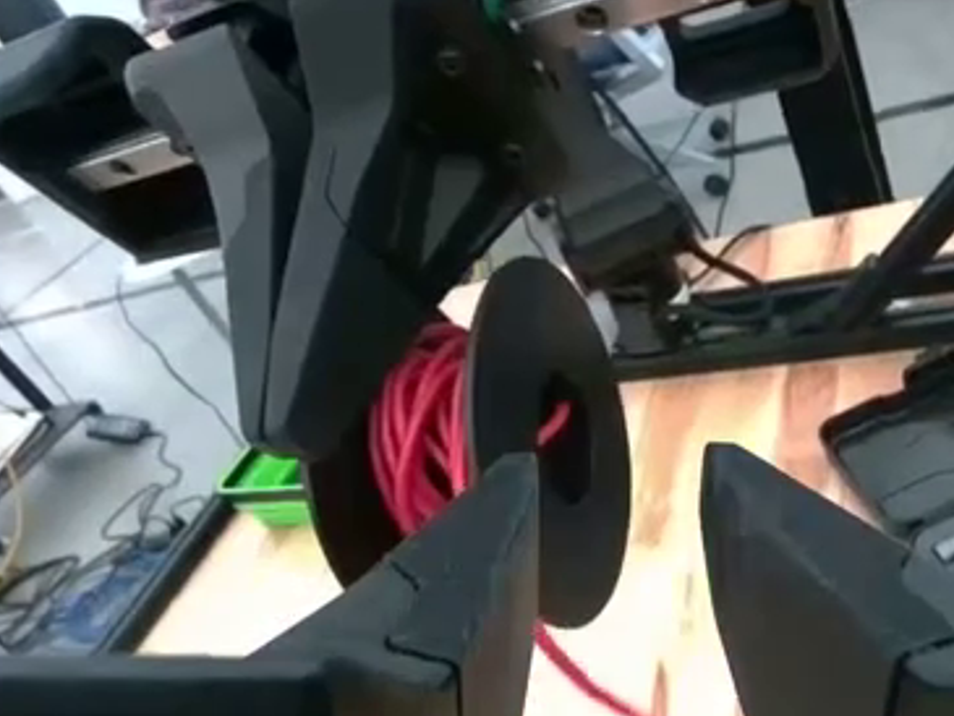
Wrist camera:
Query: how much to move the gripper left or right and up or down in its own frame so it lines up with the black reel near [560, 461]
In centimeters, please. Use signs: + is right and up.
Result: [-0.9, -2.1]
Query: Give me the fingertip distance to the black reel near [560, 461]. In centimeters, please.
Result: 5.2
